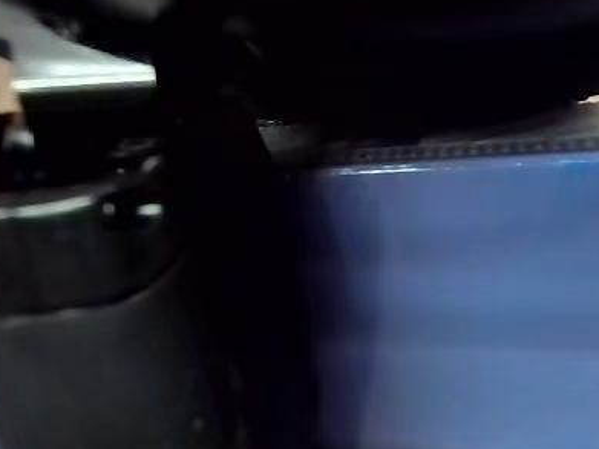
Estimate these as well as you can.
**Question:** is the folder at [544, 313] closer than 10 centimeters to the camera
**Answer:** yes

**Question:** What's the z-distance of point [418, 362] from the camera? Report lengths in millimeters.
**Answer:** approx. 73 millimeters

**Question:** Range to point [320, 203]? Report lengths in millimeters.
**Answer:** approx. 65 millimeters

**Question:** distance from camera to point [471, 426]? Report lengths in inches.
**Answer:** approx. 3.0 inches

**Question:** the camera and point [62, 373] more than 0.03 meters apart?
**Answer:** yes

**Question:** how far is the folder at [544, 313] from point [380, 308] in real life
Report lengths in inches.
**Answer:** approx. 1.0 inches

